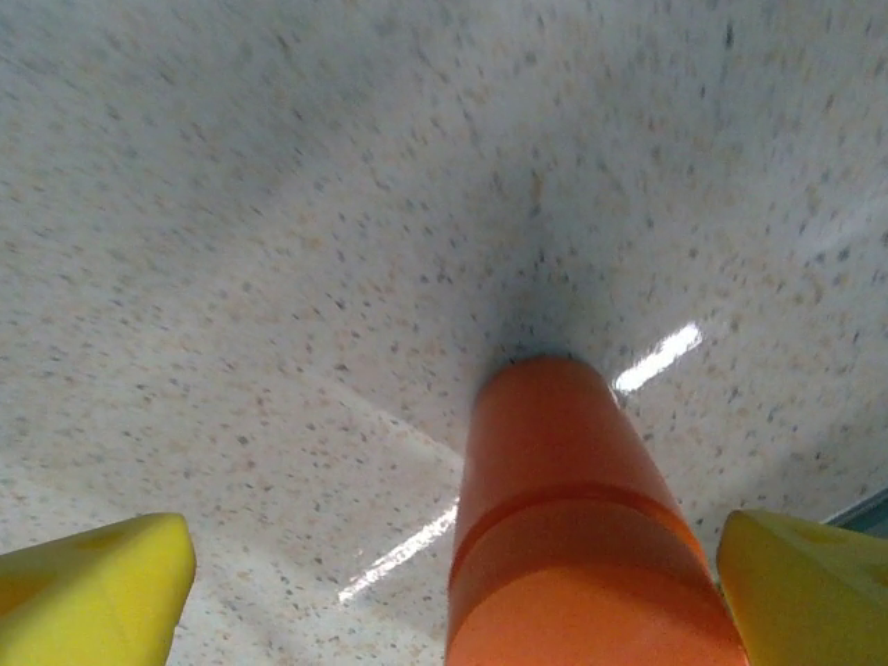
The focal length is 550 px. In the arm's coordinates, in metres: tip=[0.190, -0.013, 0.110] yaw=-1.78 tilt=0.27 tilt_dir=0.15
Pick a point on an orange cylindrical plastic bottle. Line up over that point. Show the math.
Orange cylindrical plastic bottle: pixel (577, 569)
Spot straight below the gripper: (476, 394)
Gap right in the picture ≈ 0.021 m
Gap up in the picture ≈ -0.002 m
Picture right, in the arm's axes = (cos(yaw), sin(yaw)) = (cos(-1.78), sin(-1.78)) = (-0.208, -0.978)
Picture up, in the arm's axes = (-sin(yaw), cos(yaw)) = (0.978, -0.208)
Move = gap right · picture right + gap up · picture up = 0.021 · (-0.208, -0.978) + (-0.002) · (0.978, -0.208) = (-0.006, -0.020) m
Goal = tip + move = (0.190, -0.013) + (-0.006, -0.020) = (0.184, -0.033) m
Length of the move = √((-0.006)² + (-0.020)²) = 0.021 m
Lined up before the move (within 0.02 m)? 0.021 ≥ 0.02, so no
